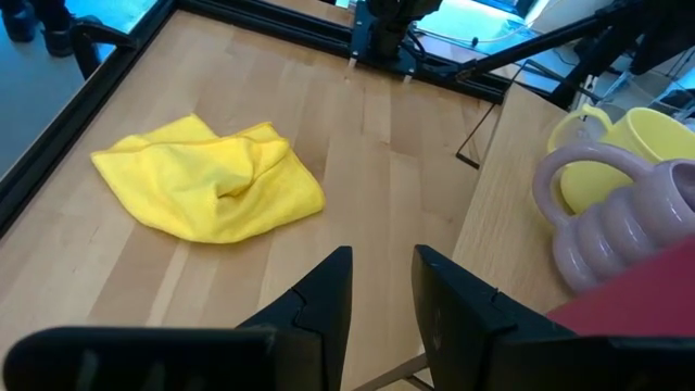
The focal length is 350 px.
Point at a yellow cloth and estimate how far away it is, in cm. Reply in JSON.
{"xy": [211, 188], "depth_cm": 34.7}
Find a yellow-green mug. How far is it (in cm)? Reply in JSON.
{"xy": [657, 134], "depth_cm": 31.7}
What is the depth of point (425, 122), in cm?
60.5
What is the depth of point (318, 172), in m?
0.48
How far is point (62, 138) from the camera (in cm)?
38.5
